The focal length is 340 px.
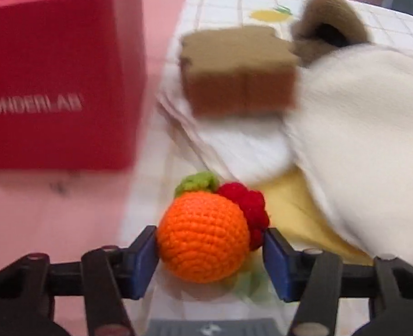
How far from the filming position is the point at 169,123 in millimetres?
233

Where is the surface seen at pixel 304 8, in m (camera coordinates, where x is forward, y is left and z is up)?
(0.217, -0.070, 0.114)

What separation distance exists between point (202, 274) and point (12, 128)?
0.131 metres

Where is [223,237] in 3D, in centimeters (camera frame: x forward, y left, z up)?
(11.4, -0.6, -2.4)

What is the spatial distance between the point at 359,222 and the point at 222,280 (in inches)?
2.78

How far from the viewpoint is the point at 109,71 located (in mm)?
147

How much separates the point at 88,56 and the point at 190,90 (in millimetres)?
63

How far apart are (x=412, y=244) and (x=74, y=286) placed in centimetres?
13.6

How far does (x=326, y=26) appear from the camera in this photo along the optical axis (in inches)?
8.59

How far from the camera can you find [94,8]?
0.121 meters

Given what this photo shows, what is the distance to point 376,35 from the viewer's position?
35.7cm

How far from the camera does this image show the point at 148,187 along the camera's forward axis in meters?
0.195

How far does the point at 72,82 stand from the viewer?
0.147 meters

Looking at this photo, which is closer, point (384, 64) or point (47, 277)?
point (47, 277)

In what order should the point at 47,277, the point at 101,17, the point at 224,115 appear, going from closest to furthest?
1. the point at 47,277
2. the point at 101,17
3. the point at 224,115

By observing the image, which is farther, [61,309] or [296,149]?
[296,149]

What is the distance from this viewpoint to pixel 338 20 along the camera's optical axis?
20.1 cm

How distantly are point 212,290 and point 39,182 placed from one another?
12.3cm

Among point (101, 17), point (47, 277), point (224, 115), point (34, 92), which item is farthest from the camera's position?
point (224, 115)

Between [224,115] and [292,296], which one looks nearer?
[292,296]

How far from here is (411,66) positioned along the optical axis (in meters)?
0.182

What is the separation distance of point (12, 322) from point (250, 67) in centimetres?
16.0

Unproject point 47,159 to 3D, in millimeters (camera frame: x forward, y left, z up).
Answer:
(185, 94, 4)
